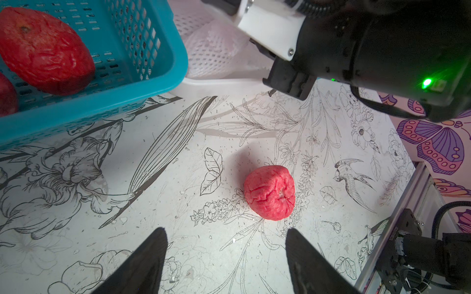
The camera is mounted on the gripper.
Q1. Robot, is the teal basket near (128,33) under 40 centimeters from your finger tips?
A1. Yes.

